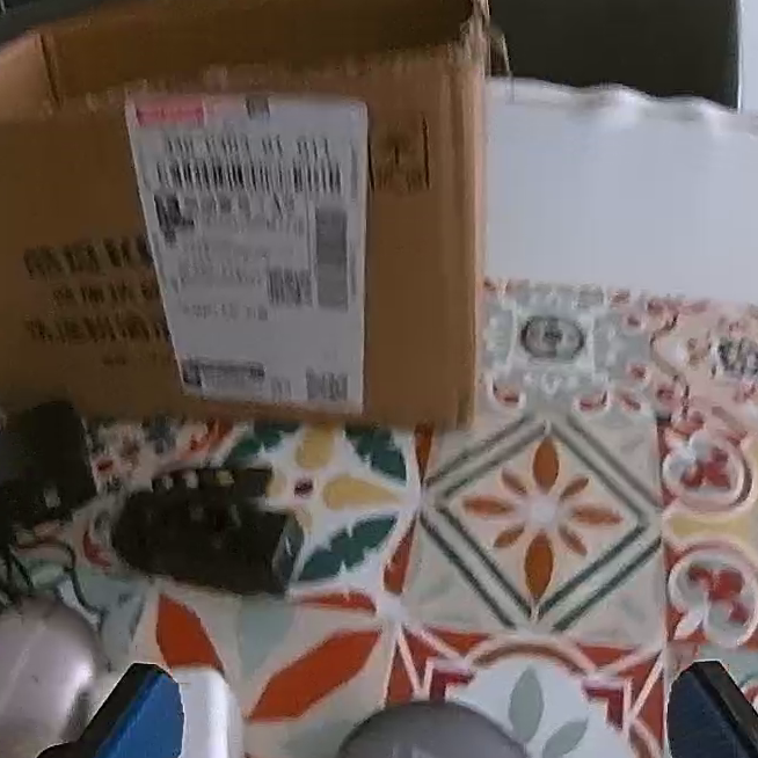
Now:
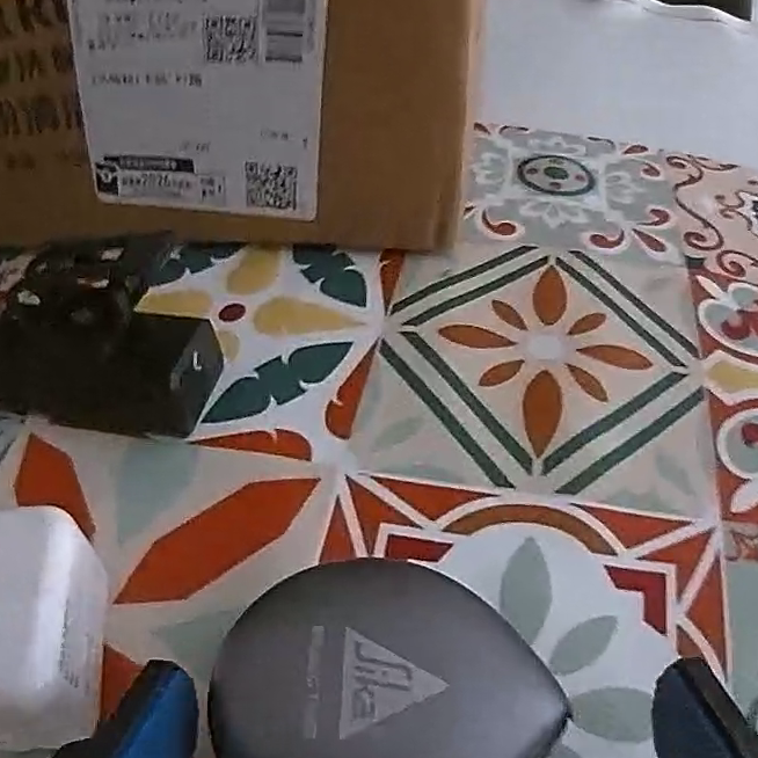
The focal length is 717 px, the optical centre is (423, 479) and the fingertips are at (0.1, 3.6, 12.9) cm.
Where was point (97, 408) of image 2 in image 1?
[212, 575]
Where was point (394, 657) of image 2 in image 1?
out of view
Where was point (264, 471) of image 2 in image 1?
[343, 624]
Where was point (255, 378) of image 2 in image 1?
[329, 548]
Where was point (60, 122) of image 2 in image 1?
[150, 334]
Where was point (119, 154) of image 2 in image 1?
[201, 360]
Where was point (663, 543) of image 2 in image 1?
[623, 664]
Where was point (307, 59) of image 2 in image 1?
[351, 302]
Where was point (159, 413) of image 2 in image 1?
[261, 581]
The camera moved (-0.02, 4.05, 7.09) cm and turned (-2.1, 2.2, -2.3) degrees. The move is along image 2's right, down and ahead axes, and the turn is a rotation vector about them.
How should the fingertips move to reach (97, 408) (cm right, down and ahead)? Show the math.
Same point in image 1: (212, 575)
Lens distortion: too large to triangulate
Estimated depth ≈ 16.9 cm
Right of the camera ≈ -8.3 cm
Down from the camera ≈ -1.8 cm
Offset = (right, down, depth) - fingertips = (-8.3, -1.8, 16.9) - (0.1, 3.6, 12.9) = (-8.4, -5.4, 4.0) cm
Between the fingers? no
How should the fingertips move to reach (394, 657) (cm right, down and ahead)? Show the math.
Same point in image 1: out of view, so can't triangulate
Estimated depth ≈ 11.2 cm
Right of the camera = (x - centre x) * depth / focal length = (394 - 423) * 11.2 / 717 = -0.5 cm
Down from the camera = (y - centre y) * depth / focal length = (657 - 479) * 11.2 / 717 = 2.8 cm
Offset = (right, down, depth) - fingertips = (-0.5, 2.8, 11.2) - (0.1, 3.6, 12.9) = (-0.6, -0.8, -1.7) cm
Between the fingers? maybe
